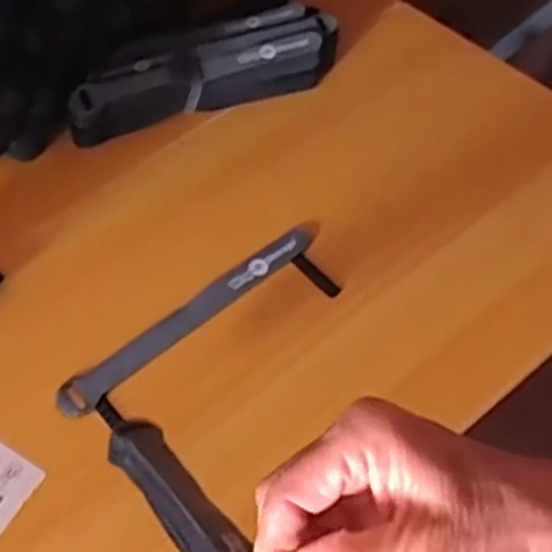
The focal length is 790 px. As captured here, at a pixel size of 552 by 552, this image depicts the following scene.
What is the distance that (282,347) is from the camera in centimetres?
51.5

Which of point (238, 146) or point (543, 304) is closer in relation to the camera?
point (543, 304)

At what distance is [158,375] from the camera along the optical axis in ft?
1.641

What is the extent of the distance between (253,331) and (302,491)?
242 mm

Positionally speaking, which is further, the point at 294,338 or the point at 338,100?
the point at 338,100

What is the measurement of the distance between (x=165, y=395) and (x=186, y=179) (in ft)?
0.569

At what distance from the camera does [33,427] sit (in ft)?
1.552

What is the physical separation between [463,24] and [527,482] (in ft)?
3.484

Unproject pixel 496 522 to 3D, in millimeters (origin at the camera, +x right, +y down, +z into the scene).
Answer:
(72, 81, 269)

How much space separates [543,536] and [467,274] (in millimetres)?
278

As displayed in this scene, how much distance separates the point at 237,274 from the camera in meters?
0.530

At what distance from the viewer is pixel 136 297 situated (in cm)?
53.6

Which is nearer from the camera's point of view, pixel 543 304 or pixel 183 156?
pixel 543 304

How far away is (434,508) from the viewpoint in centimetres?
27.1

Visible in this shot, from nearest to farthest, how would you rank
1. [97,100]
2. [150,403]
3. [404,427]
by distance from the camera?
[404,427] < [150,403] < [97,100]

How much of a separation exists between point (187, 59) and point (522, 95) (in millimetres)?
257

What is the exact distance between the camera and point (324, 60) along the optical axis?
629mm

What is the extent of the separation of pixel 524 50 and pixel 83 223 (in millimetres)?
758

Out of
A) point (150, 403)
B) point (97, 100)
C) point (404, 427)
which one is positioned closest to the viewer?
point (404, 427)

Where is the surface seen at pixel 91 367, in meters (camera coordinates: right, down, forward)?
(-0.118, 0.058, 0.500)

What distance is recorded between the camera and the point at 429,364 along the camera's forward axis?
1.658 feet

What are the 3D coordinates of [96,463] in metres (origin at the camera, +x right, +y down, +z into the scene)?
(-0.105, 0.110, 0.460)

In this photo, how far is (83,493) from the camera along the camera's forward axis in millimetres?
452
